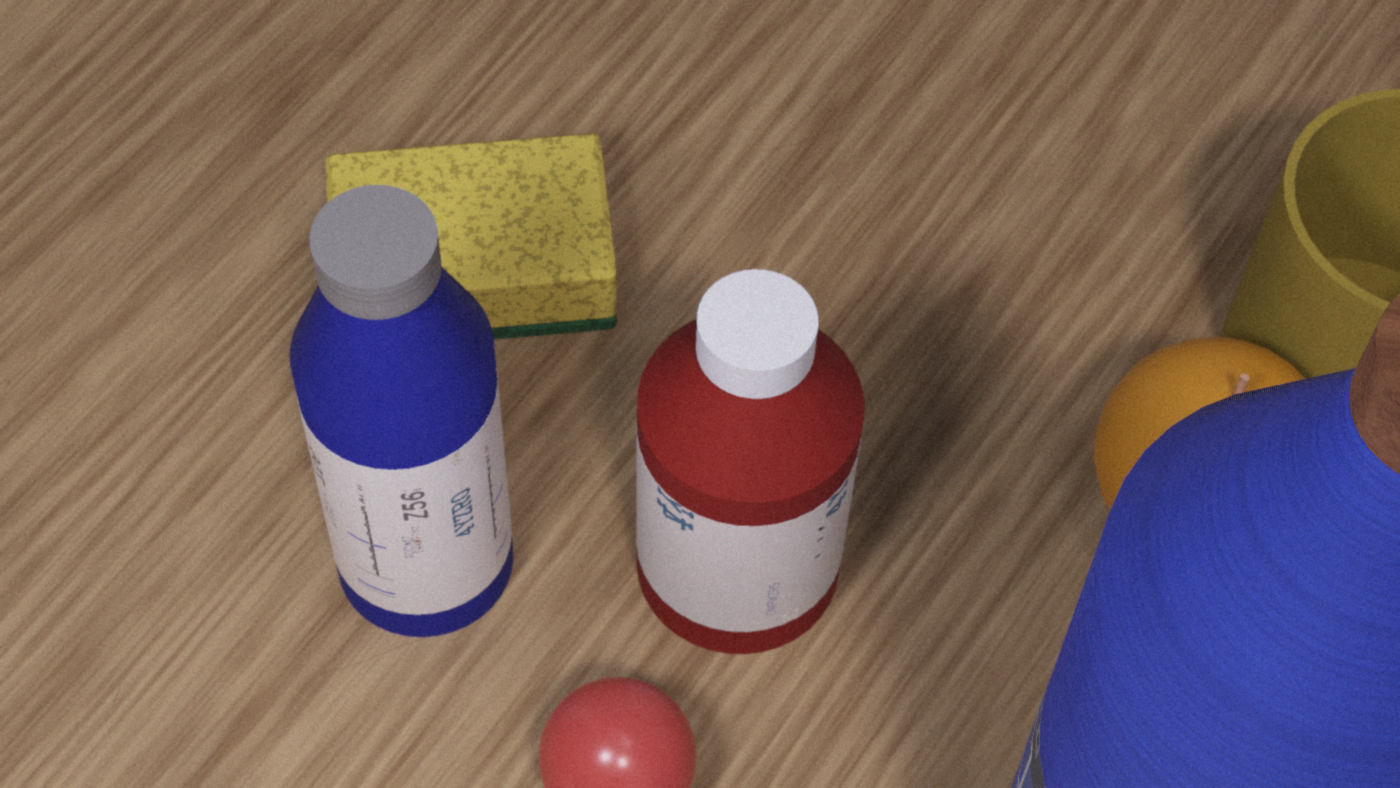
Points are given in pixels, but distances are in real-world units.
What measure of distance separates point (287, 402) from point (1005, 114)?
0.255 meters

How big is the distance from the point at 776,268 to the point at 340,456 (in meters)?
0.199

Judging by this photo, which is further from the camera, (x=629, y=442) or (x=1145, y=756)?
(x=629, y=442)

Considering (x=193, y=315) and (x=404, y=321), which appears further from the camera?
(x=193, y=315)

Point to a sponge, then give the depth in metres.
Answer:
[511,224], 0.714 metres

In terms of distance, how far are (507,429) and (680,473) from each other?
124 mm

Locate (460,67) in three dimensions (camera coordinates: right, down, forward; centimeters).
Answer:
(-8.0, -10.9, 78.6)

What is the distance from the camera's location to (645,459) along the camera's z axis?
0.615 m

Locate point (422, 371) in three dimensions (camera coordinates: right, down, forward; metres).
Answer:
(-0.067, -0.005, 0.570)

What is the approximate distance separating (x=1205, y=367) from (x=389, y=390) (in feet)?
0.768

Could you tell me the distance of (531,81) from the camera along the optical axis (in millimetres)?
784

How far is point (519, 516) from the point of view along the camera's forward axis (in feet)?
2.285

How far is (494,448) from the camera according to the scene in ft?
2.027

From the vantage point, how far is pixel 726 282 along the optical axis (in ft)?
1.922

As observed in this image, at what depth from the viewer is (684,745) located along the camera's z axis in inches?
24.54

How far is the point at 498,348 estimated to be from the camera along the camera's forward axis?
72.7cm

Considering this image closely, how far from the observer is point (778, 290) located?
0.585m
